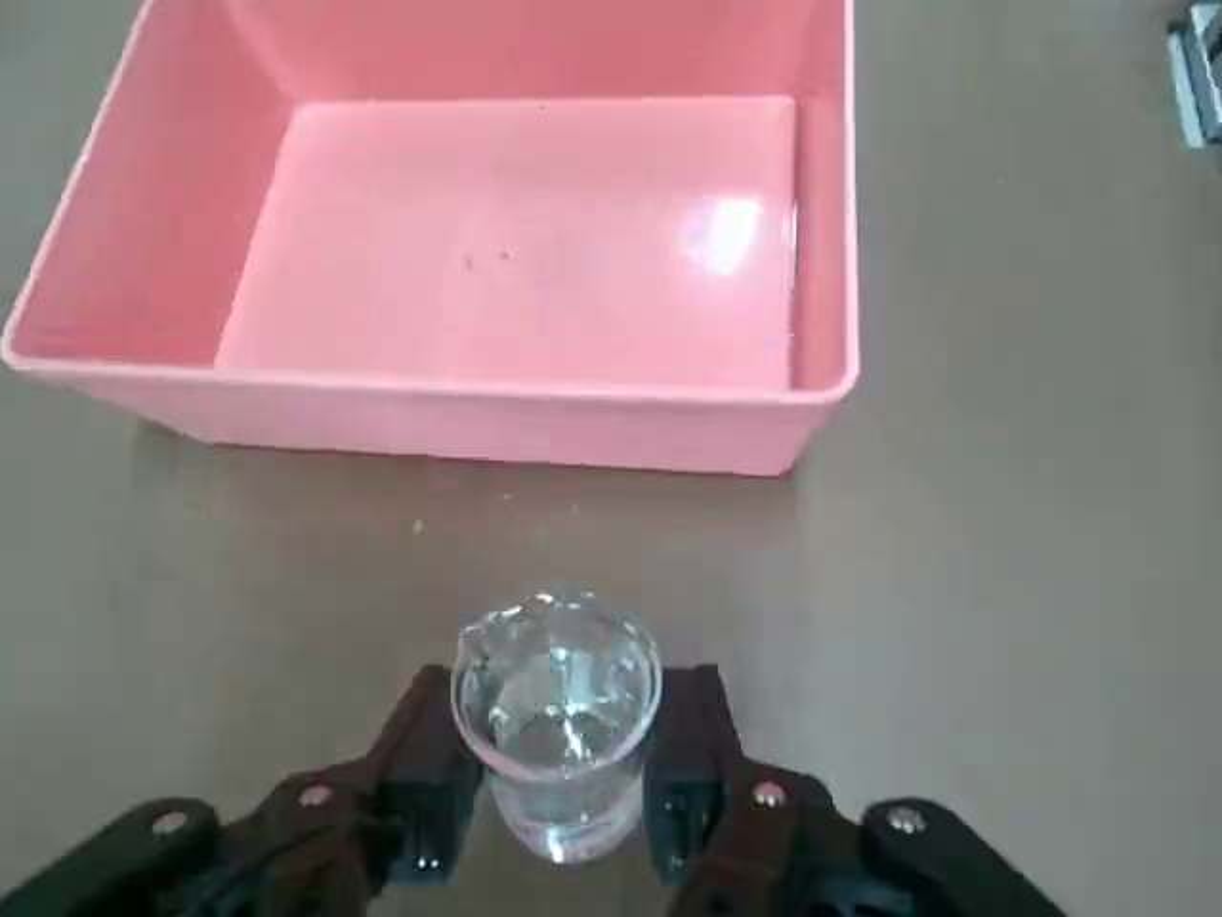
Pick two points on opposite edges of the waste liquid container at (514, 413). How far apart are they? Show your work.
True size ≈ 31.6 cm
Edges: (44, 237), (856, 237)
Size in the image = 856 − 44 = 812 px
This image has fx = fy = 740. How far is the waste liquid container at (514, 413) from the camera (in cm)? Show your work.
Depth = focal length × true size / size in the image = 740 × 31.6 / 812 = 28.8 cm
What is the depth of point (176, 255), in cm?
35.8
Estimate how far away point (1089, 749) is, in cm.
28.4
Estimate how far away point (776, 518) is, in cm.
32.9
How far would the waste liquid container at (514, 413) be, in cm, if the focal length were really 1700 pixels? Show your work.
Depth = focal length × true size / size in the image = 1700 × 31.6 / 812 = 66.2 cm
